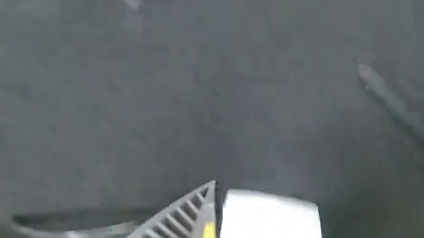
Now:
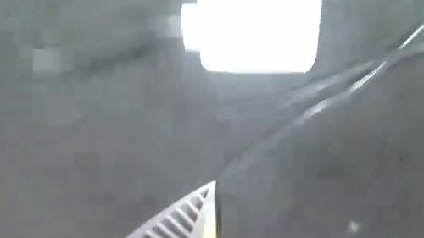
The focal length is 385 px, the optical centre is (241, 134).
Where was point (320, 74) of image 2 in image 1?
out of view
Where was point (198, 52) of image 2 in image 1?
out of view
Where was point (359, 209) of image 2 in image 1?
out of view
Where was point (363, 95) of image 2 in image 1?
out of view
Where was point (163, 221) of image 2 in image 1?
on the gripper
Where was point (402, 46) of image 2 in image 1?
out of view
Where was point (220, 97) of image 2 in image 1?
out of view
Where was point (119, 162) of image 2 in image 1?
out of view
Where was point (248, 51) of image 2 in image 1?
out of view
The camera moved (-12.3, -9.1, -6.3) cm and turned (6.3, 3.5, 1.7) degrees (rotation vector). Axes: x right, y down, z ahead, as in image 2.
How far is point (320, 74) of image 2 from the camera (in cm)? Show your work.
Match in image 1: out of view, so can't triangulate
Depth ~ 19.0 cm
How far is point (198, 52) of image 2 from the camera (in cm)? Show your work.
Match in image 1: out of view, so can't triangulate
Depth ~ 18.6 cm
